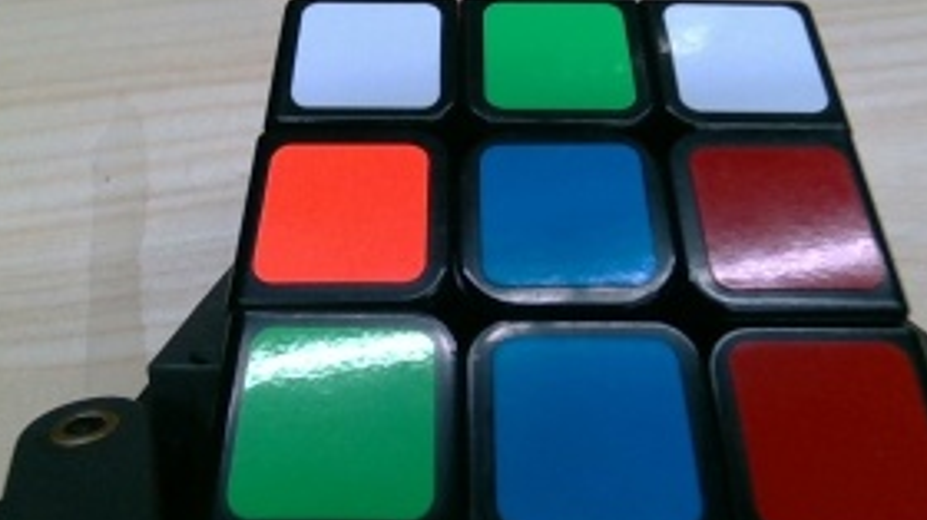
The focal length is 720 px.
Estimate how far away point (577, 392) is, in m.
0.061
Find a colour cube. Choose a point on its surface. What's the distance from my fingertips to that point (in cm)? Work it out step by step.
Where the fingertips would meet: pixel (524, 303), depth ≈ 11.4 cm
Colour cube: pixel (584, 402), depth ≈ 6.0 cm
Ahead = object depth - fingertip depth = 6.0 - 11.4 = -5.4 cm
Right of the fingertips ≈ 0.1 cm
Down from the fingertips ≈ 0.5 cm
Straight-line distance = √(ahead² + right² + down²) = √((-5.4)² + 0.1² + 0.5²) = 5.4 cm
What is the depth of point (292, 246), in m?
0.066
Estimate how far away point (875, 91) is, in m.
0.143
